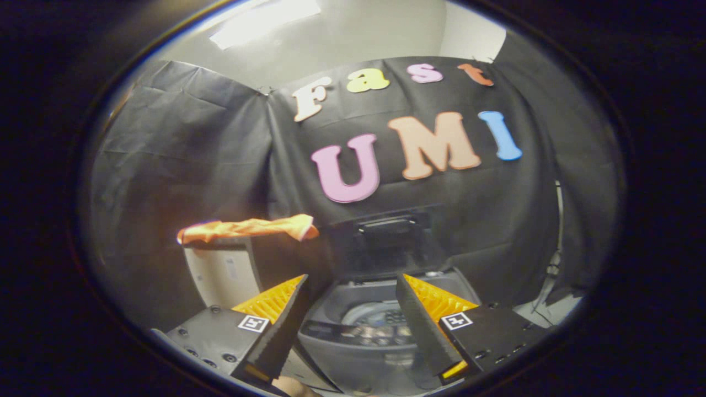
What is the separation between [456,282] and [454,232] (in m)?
0.305

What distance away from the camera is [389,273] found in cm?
51.2

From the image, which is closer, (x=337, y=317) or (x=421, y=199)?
(x=337, y=317)

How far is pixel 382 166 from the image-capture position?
0.683 metres

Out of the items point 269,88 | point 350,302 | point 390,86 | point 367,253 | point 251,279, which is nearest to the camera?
point 251,279

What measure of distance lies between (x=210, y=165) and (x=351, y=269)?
74.7 cm

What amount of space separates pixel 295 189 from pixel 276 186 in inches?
4.23

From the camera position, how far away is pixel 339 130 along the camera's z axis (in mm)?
741

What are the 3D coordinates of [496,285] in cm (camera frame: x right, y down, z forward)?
(62.5, 41.0, 55.1)

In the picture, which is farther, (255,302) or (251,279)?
(251,279)

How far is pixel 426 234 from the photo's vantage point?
475mm

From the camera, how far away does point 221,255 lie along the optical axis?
279 mm

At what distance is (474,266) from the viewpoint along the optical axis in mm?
588

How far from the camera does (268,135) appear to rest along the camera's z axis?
0.819 m

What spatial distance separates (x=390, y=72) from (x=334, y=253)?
1032 millimetres

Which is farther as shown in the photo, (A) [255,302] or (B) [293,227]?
(B) [293,227]

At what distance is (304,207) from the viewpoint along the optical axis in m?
0.809

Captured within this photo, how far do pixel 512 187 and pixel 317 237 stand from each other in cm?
78.9

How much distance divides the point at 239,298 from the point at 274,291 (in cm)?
30.7

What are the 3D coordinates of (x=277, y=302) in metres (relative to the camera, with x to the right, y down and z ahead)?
(-0.051, 0.071, 0.091)

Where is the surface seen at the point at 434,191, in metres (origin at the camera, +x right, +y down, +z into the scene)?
(0.291, -0.064, 0.640)

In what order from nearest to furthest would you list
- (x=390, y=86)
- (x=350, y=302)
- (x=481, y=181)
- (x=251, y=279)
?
1. (x=251, y=279)
2. (x=350, y=302)
3. (x=481, y=181)
4. (x=390, y=86)

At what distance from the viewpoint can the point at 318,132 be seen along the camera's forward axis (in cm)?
77.5
